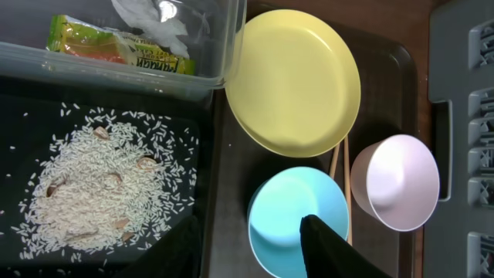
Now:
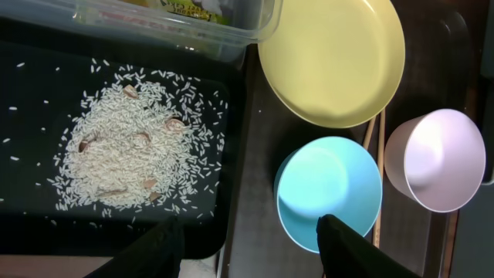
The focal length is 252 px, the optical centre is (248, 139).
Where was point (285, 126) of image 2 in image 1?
[255, 157]
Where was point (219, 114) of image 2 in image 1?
[190, 150]
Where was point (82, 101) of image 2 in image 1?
[51, 145]
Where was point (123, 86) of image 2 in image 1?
[94, 128]
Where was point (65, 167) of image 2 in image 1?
[32, 213]
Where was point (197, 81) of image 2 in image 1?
[167, 119]
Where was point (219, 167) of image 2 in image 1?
[192, 201]
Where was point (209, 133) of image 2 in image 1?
[181, 169]
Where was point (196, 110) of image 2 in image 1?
[167, 147]
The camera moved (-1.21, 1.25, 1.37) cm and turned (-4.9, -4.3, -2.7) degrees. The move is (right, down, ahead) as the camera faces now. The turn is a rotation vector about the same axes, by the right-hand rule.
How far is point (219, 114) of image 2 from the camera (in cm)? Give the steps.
Match in image 1: (190, 150)
Lens distortion: small
With the camera's turn undone = (190, 150) rotated by (4.9, 4.3, 2.7) degrees = (210, 126)
Shift in y = 126 - 114 = 12 px
Pixels from centre = 126 - 139 = -13 px
Depth = (focal length × move down - pixels from centre × move ahead) / shift = (252 × 1.25 - (-13) × 1.37) / 12 = (315 - (-17.81)) / 12 = 332.81 / 12 = 27.7 cm
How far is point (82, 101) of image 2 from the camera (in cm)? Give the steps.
Match in image 1: (51, 145)
Lens distortion: small
With the camera's turn undone = (51, 145) rotated by (4.9, 4.3, 2.7) degrees = (80, 115)
Shift in y = 115 - 101 = 14 px
Pixels from centre = 115 - 139 = -24 px
Depth = (focal length × move down - pixels from centre × move ahead) / shift = (252 × 1.25 - (-24) × 1.37) / 14 = (315 - (-32.88)) / 14 = 347.88 / 14 = 24.8 cm
